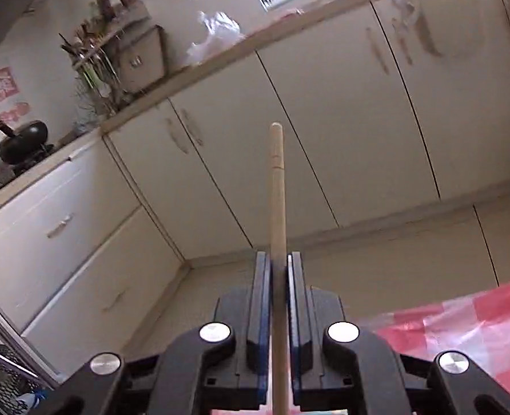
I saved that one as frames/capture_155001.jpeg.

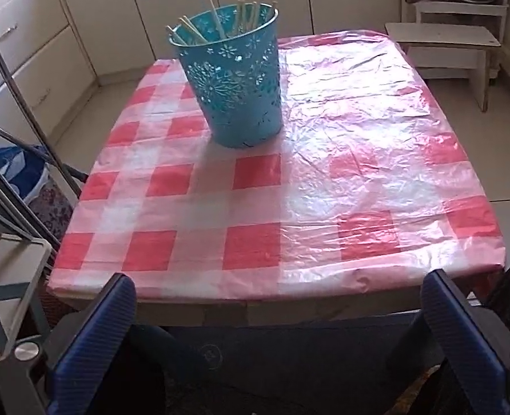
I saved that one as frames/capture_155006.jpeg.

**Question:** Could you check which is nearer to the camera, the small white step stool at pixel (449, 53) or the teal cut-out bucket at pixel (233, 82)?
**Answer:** teal cut-out bucket

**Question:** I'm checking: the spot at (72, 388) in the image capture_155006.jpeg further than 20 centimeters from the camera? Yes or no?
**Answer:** No.

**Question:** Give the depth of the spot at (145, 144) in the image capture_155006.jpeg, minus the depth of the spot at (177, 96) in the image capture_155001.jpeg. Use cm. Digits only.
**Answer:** -64.0

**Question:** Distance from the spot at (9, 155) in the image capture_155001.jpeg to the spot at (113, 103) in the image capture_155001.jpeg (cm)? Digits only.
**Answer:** 65.9

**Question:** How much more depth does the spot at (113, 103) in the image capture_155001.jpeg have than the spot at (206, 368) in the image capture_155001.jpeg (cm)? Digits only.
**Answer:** 160.9

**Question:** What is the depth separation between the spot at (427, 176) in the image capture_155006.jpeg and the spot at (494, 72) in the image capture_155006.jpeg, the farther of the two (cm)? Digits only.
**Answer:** 65.5

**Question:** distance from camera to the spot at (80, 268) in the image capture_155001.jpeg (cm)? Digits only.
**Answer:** 113.6

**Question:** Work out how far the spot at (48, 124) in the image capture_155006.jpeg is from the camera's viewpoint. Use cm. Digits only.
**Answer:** 132.6

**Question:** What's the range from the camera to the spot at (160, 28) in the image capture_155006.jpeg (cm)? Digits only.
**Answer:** 137.0

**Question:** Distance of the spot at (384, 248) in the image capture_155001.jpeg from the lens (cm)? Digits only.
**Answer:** 111.6

